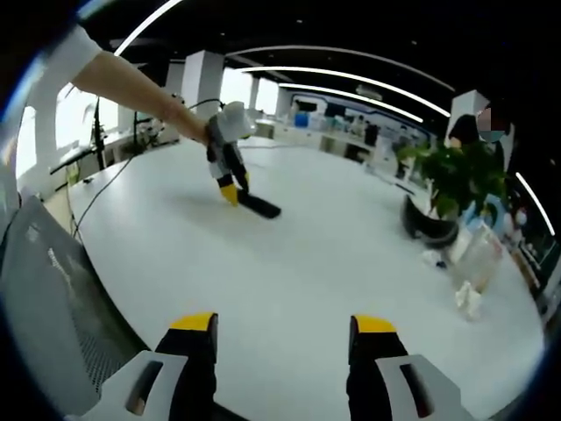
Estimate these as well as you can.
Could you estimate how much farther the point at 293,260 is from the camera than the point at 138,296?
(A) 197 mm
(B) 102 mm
B
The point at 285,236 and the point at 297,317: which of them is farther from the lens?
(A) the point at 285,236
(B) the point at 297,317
A
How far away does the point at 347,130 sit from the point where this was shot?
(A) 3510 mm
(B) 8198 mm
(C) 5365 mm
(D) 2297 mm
A
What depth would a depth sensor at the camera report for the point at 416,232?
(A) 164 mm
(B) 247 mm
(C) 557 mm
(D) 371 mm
D
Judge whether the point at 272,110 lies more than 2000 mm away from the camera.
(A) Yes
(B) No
A
